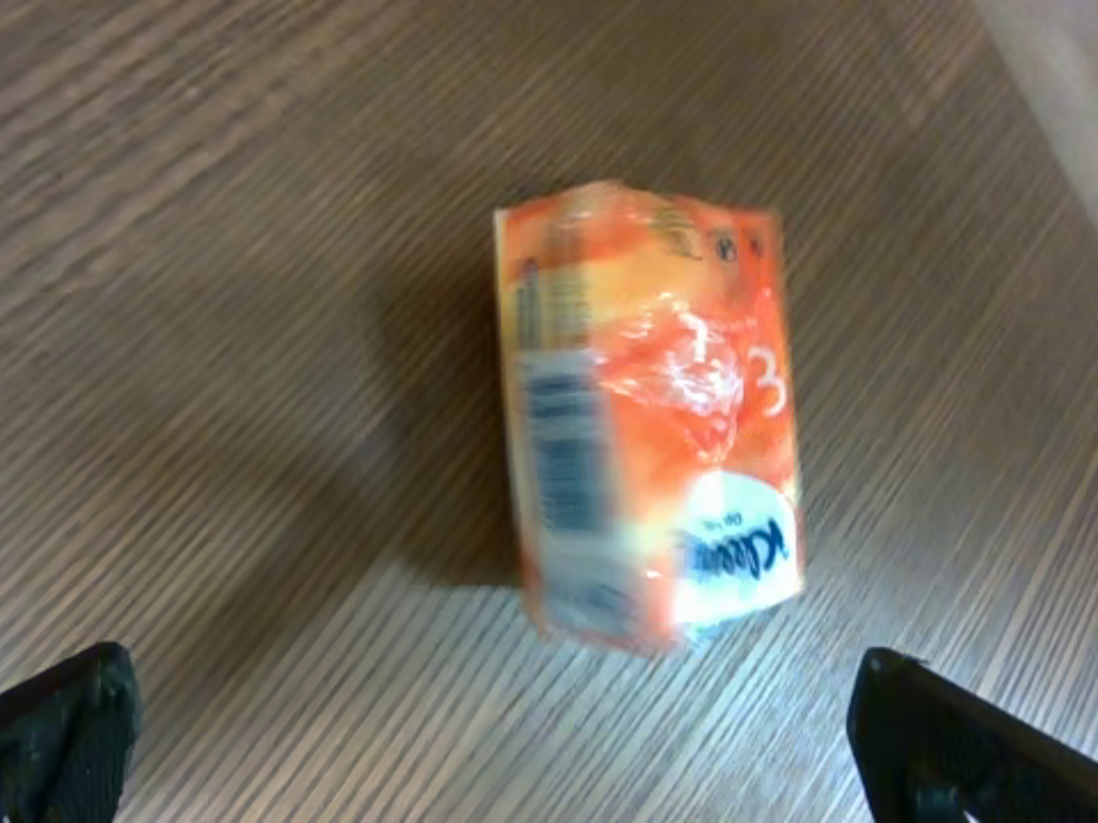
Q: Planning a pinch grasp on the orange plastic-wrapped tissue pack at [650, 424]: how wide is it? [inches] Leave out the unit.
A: 2.0
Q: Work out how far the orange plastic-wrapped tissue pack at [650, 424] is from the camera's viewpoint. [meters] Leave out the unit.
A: 0.117
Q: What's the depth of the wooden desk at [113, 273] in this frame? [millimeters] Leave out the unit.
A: 113
